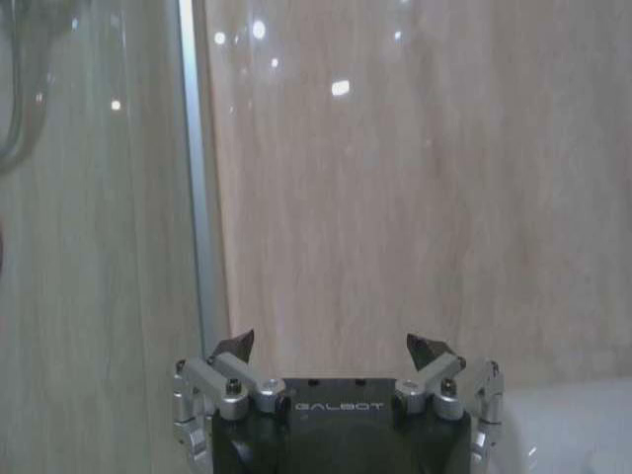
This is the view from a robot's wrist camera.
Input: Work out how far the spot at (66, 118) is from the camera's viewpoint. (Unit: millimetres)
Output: 359 mm or so.
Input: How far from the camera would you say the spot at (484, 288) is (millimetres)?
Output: Around 306 mm.
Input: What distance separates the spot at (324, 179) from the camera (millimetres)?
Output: About 323 mm from the camera.
